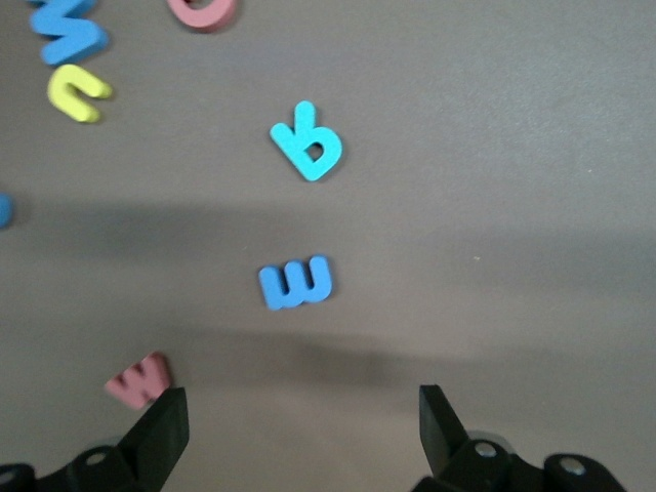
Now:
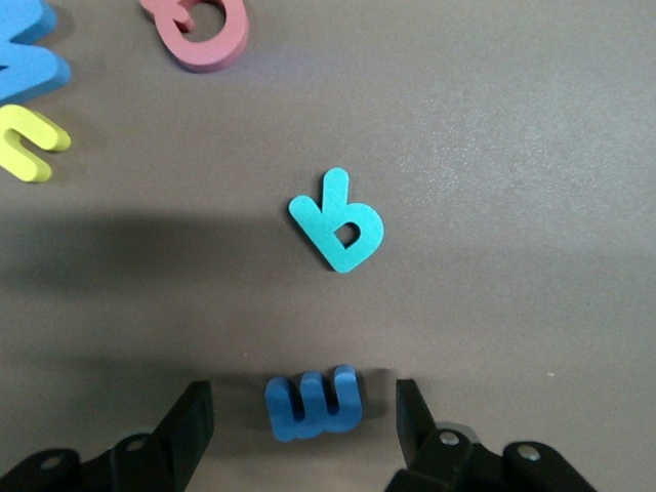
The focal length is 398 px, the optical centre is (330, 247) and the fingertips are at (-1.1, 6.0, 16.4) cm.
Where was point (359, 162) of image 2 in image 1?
[323, 96]
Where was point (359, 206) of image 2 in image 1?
[322, 129]
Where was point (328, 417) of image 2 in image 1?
[307, 291]
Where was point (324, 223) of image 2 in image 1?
[297, 144]
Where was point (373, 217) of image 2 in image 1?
[333, 138]
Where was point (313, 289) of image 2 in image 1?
[292, 194]
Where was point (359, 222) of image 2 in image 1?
[322, 142]
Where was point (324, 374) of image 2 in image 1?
[304, 260]
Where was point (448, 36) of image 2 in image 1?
out of view
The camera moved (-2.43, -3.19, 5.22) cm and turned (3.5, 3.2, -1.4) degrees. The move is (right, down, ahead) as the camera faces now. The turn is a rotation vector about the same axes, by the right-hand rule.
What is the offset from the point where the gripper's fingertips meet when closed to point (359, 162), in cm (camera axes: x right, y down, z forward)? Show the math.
Match in image 1: (323, 96)
Lens distortion: small
Without the rotation = (323, 96) rotated by (-3.5, -3.2, 1.4) degrees = (304, 123)
Parallax in x = 304 - 359 = -55 px
Pixels from centre = 304 - 330 = -26 px
Depth = (focal length * move right - pixels from centre * move ahead) / parallax = (398 * (-2.43) - (-26) * 5.22) / (-55) = (-967.14 - (-135.72)) / (-55) = -831.42 / (-55) = 15.1 cm
Right of the camera = (x - centre x) * depth / focal length = (359 - 330) * 15.1 / 398 = 1.1 cm
Down from the camera = (y - centre y) * depth / focal length = (162 - 247) * 15.1 / 398 = -3.2 cm
From the fingertips = (right, down, depth) - fingertips = (1.1, -3.2, 15.1) - (-1.1, 6.0, 16.4) = (2.2, -9.2, -1.3) cm
Between the fingers? no
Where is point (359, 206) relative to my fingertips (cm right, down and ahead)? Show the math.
Match in image 1: (322, 129)
Lens distortion: small
Without the rotation = (322, 129) rotated by (-3.5, -3.2, 1.4) degrees = (303, 154)
Parallax in x = 303 - 359 = -56 px
Pixels from centre = 303 - 330 = -27 px
Depth = (focal length * move right - pixels from centre * move ahead) / parallax = (398 * (-2.43) - (-27) * 5.22) / (-56) = (-967.14 - (-140.94)) / (-56) = -826.2 / (-56) = 14.8 cm
Right of the camera = (x - centre x) * depth / focal length = (359 - 330) * 14.8 / 398 = 1.1 cm
Down from the camera = (y - centre y) * depth / focal length = (206 - 247) * 14.8 / 398 = -1.5 cm
From the fingertips = (right, down, depth) - fingertips = (1.1, -1.5, 14.8) - (-1.1, 6.0, 16.4) = (2.2, -7.5, -1.6) cm
Between the fingers? no
